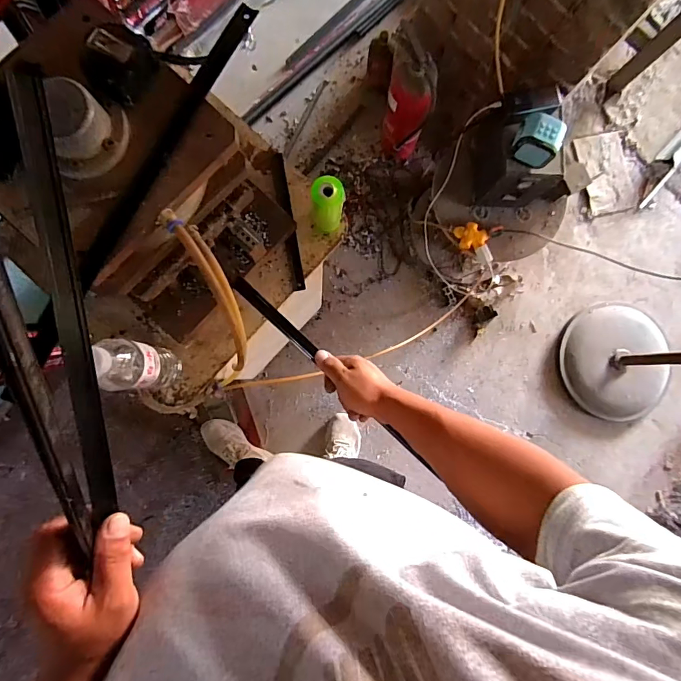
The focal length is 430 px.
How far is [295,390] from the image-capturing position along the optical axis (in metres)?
1.537

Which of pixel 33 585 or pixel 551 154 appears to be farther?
pixel 551 154

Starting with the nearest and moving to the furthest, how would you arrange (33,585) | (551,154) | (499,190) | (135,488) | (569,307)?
(33,585) → (551,154) → (499,190) → (135,488) → (569,307)

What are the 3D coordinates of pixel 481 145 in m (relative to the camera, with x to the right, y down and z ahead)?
(0.372, -0.514, 1.140)

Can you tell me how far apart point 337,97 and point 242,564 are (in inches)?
66.12

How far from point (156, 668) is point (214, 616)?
49 mm

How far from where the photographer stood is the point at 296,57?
1.639 m

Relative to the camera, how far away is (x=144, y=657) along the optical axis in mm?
311

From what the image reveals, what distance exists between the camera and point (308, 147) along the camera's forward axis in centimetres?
160.4

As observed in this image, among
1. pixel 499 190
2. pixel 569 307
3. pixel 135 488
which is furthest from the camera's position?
pixel 569 307

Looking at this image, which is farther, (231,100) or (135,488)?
(231,100)

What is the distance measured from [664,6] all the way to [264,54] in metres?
1.587

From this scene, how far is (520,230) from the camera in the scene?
4.077ft

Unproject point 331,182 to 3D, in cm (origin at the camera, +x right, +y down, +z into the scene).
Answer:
(-1.3, -22.0, 60.2)

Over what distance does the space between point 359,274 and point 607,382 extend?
0.980m

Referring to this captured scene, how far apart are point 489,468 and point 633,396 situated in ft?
4.682

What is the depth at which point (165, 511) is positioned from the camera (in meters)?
1.454

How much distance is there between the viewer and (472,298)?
153.5cm

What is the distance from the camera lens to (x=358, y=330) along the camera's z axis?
60.71 inches

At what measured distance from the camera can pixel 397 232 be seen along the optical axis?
1.566 meters

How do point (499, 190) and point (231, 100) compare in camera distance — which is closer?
point (499, 190)

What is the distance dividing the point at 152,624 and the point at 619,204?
75.54 inches

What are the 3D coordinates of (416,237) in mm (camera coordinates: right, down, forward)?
(274, -371, 1558)
